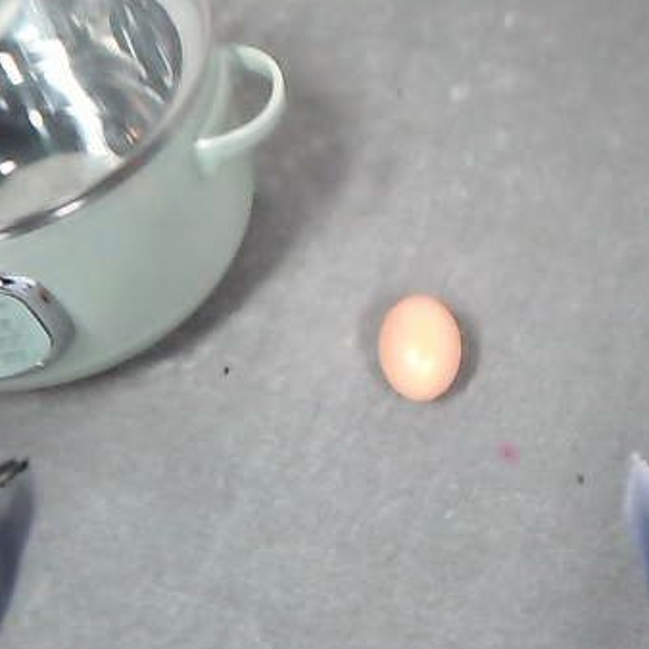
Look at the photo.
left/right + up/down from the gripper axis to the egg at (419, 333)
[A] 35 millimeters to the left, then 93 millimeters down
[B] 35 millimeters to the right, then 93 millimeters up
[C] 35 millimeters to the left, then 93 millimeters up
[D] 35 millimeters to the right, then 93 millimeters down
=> D
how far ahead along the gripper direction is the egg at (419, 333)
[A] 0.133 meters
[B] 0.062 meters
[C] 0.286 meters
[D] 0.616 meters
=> C
